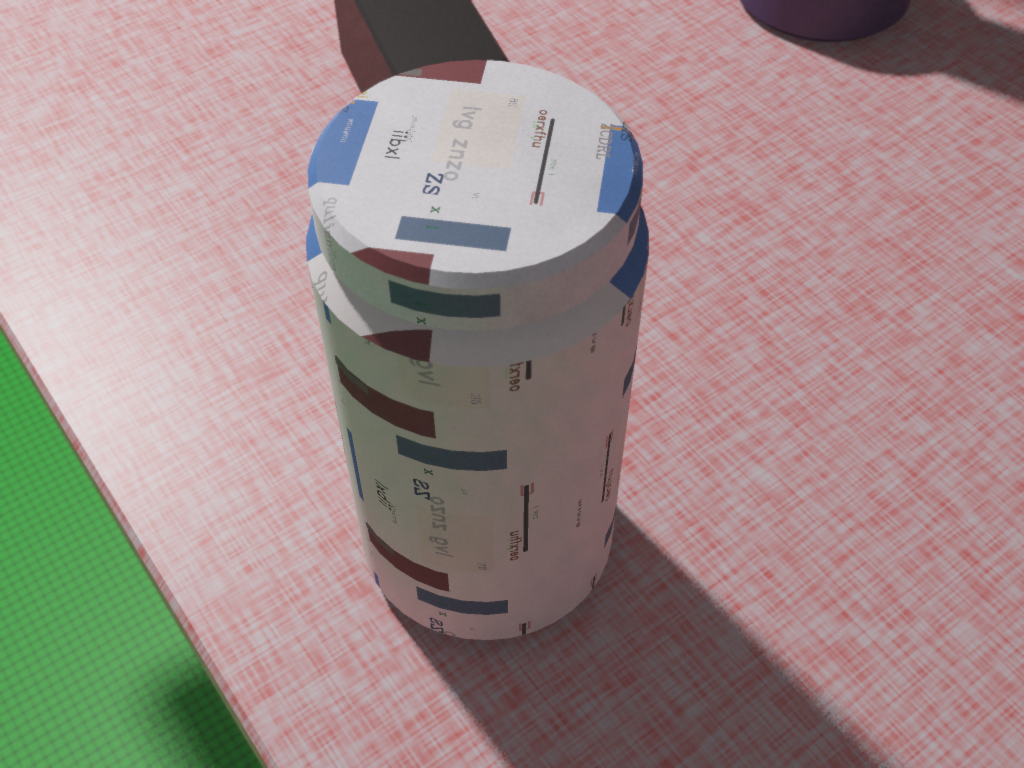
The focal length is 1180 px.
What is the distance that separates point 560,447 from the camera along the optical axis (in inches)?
9.59

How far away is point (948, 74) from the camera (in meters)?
0.457

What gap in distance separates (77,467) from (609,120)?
1029 mm

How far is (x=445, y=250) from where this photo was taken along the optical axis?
206 millimetres

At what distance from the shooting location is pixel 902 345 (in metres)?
0.373

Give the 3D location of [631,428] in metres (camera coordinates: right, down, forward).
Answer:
(0.036, 0.013, 0.353)

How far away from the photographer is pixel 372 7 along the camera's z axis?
0.404m

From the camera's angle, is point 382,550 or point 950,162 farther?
point 950,162

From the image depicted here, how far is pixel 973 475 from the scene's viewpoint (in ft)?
1.123

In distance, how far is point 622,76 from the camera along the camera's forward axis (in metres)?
0.457

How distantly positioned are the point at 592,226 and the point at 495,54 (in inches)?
7.72

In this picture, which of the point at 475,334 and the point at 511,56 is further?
the point at 511,56

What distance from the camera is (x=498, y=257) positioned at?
20.5 centimetres

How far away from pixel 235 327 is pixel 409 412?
6.43 inches

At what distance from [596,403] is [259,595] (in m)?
0.127

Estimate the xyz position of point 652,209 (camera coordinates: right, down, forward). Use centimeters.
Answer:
(4.9, -6.1, 41.1)

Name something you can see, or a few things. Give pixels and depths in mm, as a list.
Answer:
- jar [480, 334]: 215 mm

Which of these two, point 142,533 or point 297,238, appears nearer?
point 142,533
